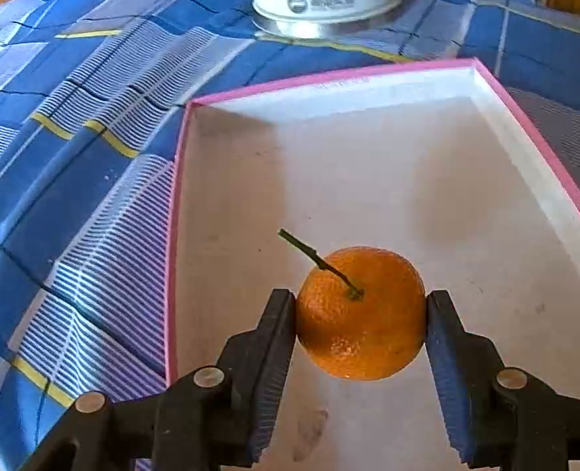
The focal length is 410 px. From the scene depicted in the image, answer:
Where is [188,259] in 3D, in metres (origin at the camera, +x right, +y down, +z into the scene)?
(-0.048, 0.012, 0.185)

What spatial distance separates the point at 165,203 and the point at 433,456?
177mm

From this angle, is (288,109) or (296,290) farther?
(288,109)

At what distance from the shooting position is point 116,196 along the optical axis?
9.09 inches

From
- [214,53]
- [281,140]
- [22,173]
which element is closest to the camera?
[281,140]

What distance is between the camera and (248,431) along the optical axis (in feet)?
0.226

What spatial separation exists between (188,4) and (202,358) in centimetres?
36.9

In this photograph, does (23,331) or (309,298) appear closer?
(309,298)

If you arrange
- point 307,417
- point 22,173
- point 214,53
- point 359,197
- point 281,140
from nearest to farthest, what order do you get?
point 307,417 → point 359,197 → point 281,140 → point 22,173 → point 214,53

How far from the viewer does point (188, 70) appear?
0.308 metres

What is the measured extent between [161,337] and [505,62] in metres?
0.303

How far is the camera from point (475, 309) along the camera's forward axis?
0.162 meters

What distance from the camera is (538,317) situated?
0.502 feet

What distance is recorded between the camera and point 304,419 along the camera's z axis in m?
0.149

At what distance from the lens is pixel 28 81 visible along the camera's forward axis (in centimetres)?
37.7

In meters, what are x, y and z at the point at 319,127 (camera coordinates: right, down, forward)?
(0.018, -0.066, 0.241)

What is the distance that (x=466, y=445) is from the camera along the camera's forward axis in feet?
0.206

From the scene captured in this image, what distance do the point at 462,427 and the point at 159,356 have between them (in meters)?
0.136

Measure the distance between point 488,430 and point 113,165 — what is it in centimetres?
26.3

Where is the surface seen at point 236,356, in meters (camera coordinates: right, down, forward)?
(-0.012, 0.027, 0.088)

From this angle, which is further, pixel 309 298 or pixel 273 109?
pixel 273 109

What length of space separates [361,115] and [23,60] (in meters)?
0.474

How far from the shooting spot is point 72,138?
253mm
